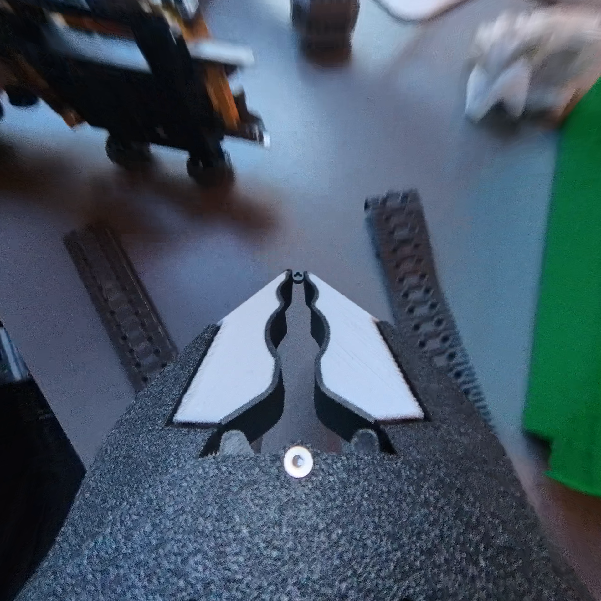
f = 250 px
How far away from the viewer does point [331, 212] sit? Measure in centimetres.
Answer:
It's about 21.4 centimetres away.
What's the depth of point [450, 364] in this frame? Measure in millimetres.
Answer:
About 169 millimetres.
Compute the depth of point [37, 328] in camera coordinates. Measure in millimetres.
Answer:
Estimated at 205 millimetres.
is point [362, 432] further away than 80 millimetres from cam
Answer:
no
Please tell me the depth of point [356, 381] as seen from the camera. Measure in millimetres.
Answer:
Estimated at 73 millimetres.
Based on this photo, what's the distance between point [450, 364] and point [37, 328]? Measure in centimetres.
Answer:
Straight line: 31.7 centimetres.
